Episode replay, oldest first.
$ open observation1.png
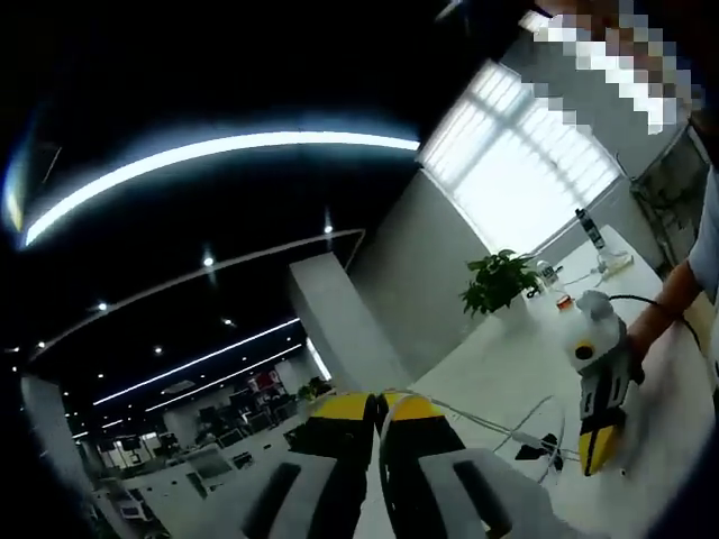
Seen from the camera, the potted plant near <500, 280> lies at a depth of 0.84 m.
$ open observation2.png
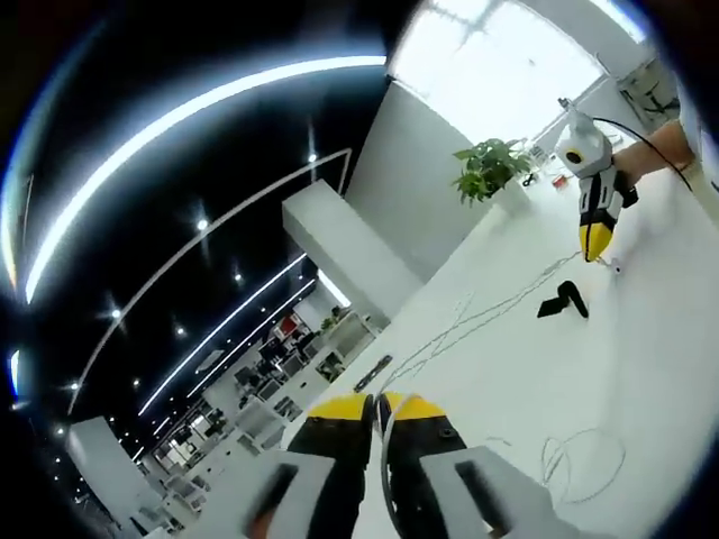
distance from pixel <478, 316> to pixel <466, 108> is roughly 2.30 m
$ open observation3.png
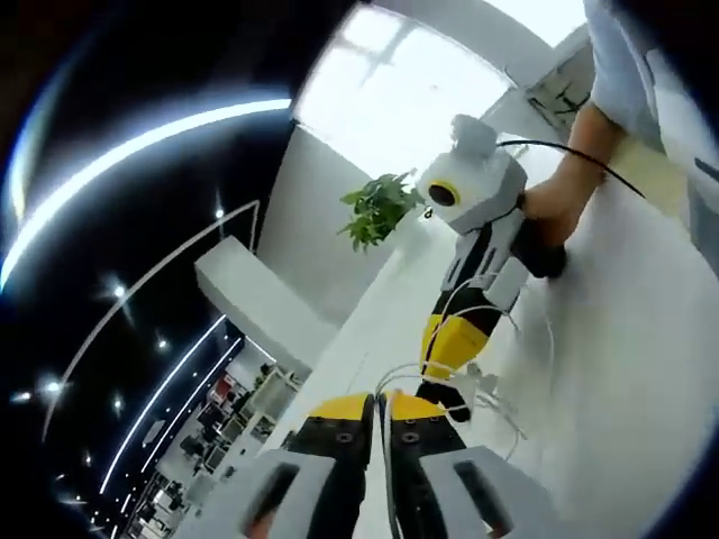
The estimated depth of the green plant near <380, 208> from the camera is 0.82 m.
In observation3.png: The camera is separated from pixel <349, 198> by 0.91 m.
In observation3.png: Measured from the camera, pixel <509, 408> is 0.14 m away.
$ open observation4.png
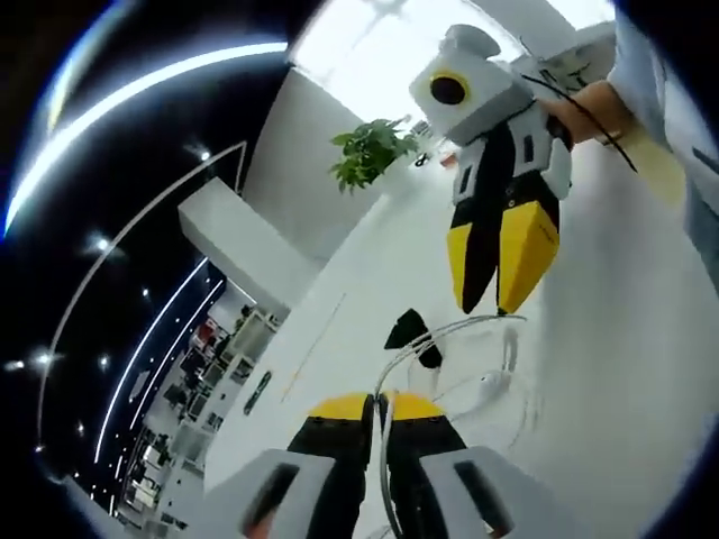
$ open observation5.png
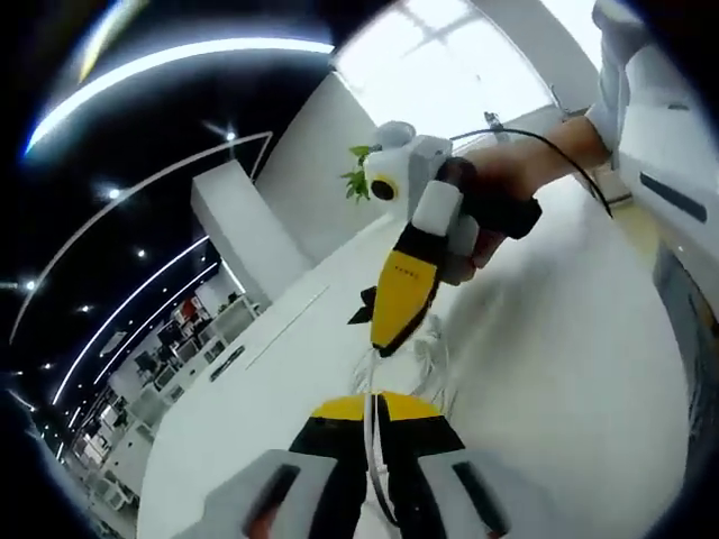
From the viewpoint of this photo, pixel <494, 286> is 0.19 m away.
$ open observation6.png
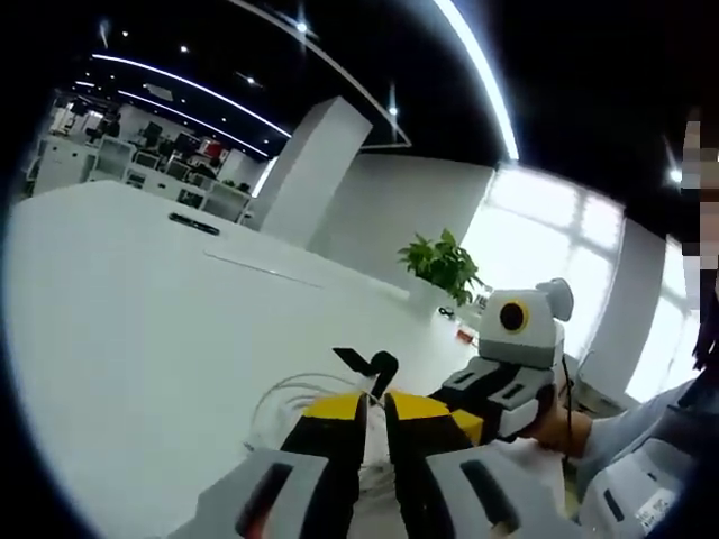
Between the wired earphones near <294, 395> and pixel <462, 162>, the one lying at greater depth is pixel <462, 162>.
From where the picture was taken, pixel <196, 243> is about 0.36 m away.
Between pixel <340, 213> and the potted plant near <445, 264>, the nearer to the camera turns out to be the potted plant near <445, 264>.
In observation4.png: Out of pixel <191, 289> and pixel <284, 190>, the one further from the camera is pixel <191, 289>.
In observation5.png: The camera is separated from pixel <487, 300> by 0.18 m.
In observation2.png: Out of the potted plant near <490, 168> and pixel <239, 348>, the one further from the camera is pixel <239, 348>.
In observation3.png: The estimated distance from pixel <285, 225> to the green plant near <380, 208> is 2.67 m.
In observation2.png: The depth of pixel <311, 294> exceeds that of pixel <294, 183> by 1.66 m.
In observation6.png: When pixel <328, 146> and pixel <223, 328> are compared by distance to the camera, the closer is pixel <223, 328>.
